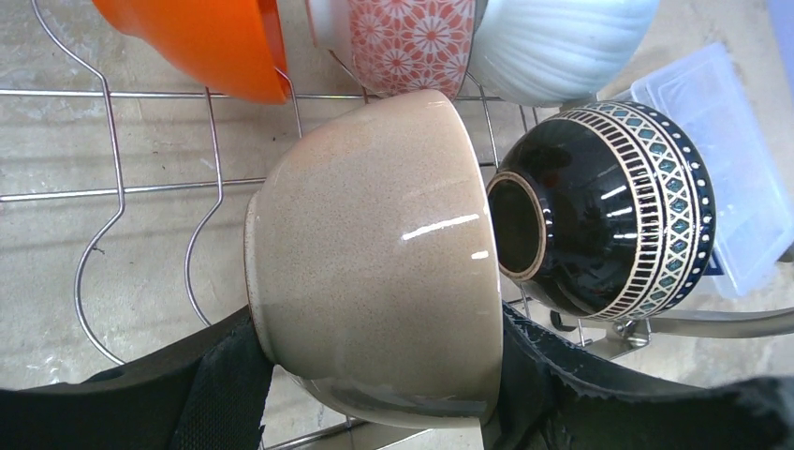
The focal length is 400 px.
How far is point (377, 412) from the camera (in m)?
0.105
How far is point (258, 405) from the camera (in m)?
0.121
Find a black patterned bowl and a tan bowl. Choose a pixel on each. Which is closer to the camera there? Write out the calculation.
Black patterned bowl: at (609, 211), depth ≈ 16.0 cm
Tan bowl: at (374, 253), depth ≈ 9.4 cm
Depths: 9.4 < 16.0
Answer: tan bowl
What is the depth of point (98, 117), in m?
0.201
